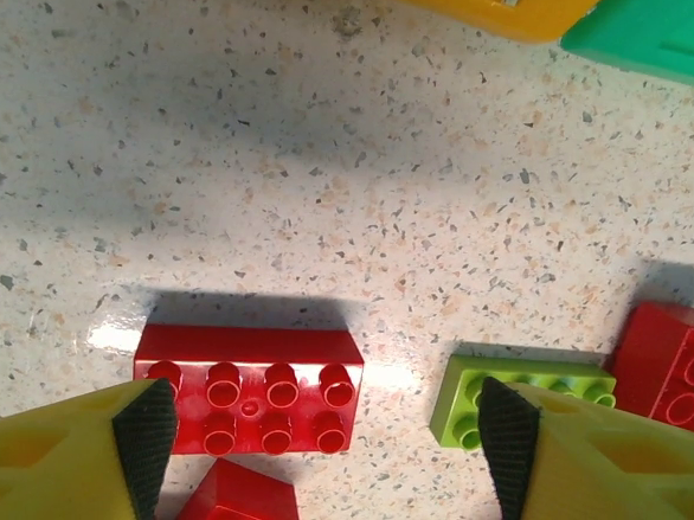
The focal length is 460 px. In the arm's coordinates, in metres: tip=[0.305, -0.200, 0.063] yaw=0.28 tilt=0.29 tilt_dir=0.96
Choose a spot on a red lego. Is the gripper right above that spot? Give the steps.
Red lego: pixel (256, 390)
Spot straight below the gripper: (289, 297)
Error right in the picture ≈ -0.013 m
Error up in the picture ≈ -0.020 m
Picture right, in the arm's axes = (cos(yaw), sin(yaw)) = (cos(0.28), sin(0.28)) = (0.961, 0.276)
Picture up, in the arm's axes = (-sin(yaw), cos(yaw)) = (-0.276, 0.961)
Move = error right · picture right + error up · picture up = -0.013 · (0.961, 0.276) + (-0.020) · (-0.276, 0.961) = (-0.007, -0.023) m
Target = tip + move = (0.305, -0.200) + (-0.007, -0.023) = (0.298, -0.223) m
Length of the move = √((-0.007)² + (-0.023)²) = 0.024 m
Lined up (within 0.02 m)? 0.024 ≥ 0.02, so no
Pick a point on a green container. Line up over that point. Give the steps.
Green container: pixel (643, 29)
Spot straight below the gripper: (289, 297)
Error right in the picture ≈ 0.070 m
Error up in the picture ≈ 0.074 m
Picture right, in the arm's axes = (cos(yaw), sin(yaw)) = (cos(0.28), sin(0.28)) = (0.961, 0.276)
Picture up, in the arm's axes = (-sin(yaw), cos(yaw)) = (-0.276, 0.961)
Move = error right · picture right + error up · picture up = 0.070 · (0.961, 0.276) + 0.074 · (-0.276, 0.961) = (0.047, 0.090) m
Target = tip + move = (0.305, -0.200) + (0.047, 0.090) = (0.352, -0.110) m
Length of the move = √(0.047² + 0.090²) = 0.102 m
Lined up before the move (within 0.02 m)? 0.102 ≥ 0.02, so no
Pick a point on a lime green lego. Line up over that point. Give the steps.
Lime green lego: pixel (454, 425)
Spot straight below the gripper: (289, 297)
Error right in the picture ≈ 0.054 m
Error up in the picture ≈ -0.050 m
Picture right, in the arm's axes = (cos(yaw), sin(yaw)) = (cos(0.28), sin(0.28)) = (0.961, 0.276)
Picture up, in the arm's axes = (-sin(yaw), cos(yaw)) = (-0.276, 0.961)
Move = error right · picture right + error up · picture up = 0.054 · (0.961, 0.276) + (-0.050) · (-0.276, 0.961) = (0.066, -0.033) m
Target = tip + move = (0.305, -0.200) + (0.066, -0.033) = (0.371, -0.233) m
Length of the move = √(0.066² + (-0.033)²) = 0.074 m
Lined up before the move (within 0.02 m)? 0.074 ≥ 0.02, so no
